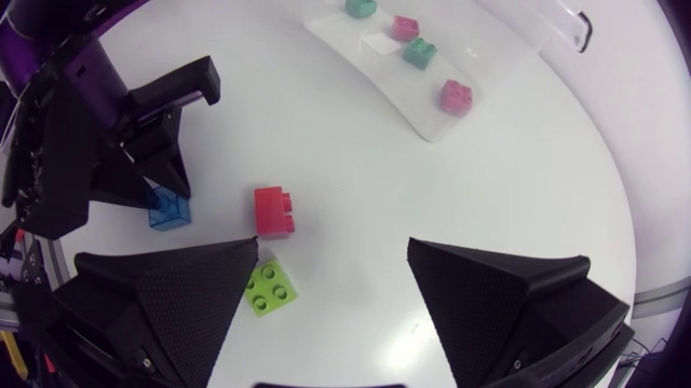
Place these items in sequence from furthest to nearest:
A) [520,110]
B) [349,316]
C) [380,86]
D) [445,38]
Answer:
[445,38]
[520,110]
[380,86]
[349,316]

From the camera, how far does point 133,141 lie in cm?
9.8

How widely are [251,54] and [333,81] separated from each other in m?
0.106

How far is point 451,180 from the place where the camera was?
0.214 m

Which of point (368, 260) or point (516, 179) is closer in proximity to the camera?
point (368, 260)

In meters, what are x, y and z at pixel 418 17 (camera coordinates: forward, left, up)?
(0.316, -0.133, 0.265)

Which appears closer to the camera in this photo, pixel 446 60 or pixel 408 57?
pixel 408 57

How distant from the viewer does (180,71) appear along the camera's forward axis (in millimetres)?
102

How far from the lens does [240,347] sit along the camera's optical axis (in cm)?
14.6

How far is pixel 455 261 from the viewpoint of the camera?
2.67 inches

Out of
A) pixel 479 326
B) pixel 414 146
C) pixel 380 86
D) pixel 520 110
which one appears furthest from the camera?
pixel 520 110

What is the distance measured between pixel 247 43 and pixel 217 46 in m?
0.041

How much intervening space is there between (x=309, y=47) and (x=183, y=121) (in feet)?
0.538

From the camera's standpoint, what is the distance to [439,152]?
0.223 m

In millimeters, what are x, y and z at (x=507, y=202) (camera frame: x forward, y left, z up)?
(213, -182, -22)

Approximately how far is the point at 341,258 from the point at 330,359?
0.272 feet

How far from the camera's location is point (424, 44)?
0.819ft

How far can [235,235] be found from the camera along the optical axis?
7.01 inches

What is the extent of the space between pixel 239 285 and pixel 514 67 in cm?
48.0

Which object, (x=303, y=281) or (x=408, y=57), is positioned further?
(x=408, y=57)

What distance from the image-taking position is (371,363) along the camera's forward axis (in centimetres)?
15.2

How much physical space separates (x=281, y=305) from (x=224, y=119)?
0.173m

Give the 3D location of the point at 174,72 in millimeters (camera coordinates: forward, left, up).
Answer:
(102, 87, 59)
